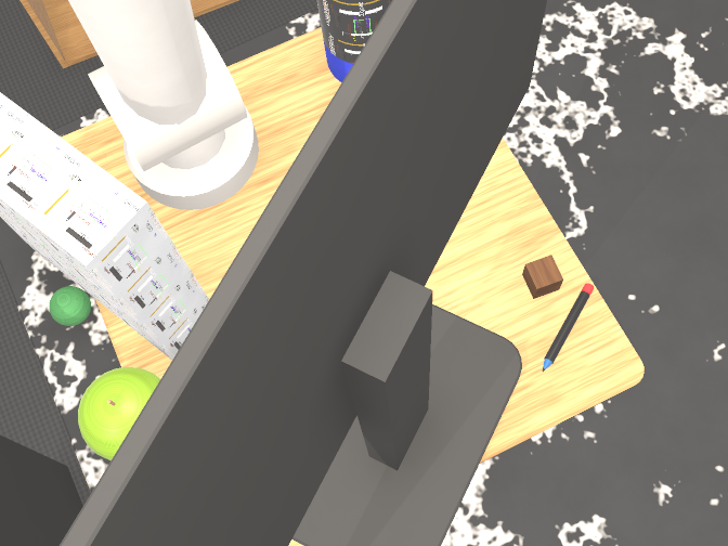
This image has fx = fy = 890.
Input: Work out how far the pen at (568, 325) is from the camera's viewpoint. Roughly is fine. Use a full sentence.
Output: As far as I can tell, the pen at (568, 325) is 74 centimeters from the camera.
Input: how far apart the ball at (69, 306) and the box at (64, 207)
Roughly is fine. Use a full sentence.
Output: Measured in 3D, the distance from the ball at (69, 306) to the box at (64, 207) is 20 centimeters.
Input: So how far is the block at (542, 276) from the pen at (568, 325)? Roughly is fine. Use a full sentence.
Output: The pen at (568, 325) lies at a distance from the block at (542, 276) of about 5 centimeters.
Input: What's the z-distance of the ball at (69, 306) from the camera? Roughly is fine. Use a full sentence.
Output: From where the picture was taken, the ball at (69, 306) is about 75 centimeters away.
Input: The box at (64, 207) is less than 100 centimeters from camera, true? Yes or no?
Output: yes
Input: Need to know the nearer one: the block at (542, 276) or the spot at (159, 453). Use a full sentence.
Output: Comparing the block at (542, 276) and the spot at (159, 453), the smaller distance from the camera belongs to the spot at (159, 453).
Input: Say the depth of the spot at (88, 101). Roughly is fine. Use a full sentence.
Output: As far as I can tell, the spot at (88, 101) is 198 centimeters from the camera.
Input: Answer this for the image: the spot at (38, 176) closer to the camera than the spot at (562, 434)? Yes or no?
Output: yes
